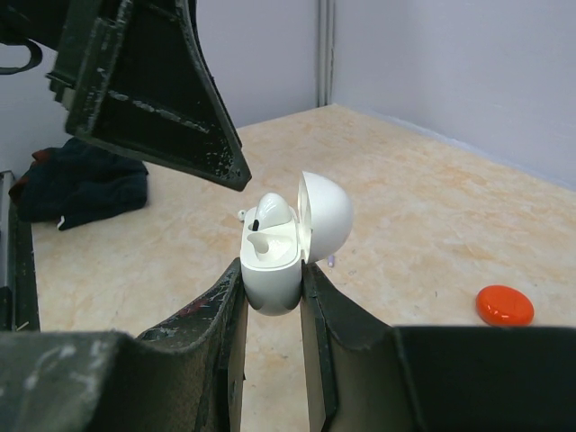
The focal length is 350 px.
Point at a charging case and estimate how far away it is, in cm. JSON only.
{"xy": [273, 252], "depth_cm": 11.9}
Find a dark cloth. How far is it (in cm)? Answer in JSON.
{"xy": [81, 184], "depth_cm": 51.6}
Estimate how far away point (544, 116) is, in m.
0.54
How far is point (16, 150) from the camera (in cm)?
64.7
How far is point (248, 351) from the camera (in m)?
0.32
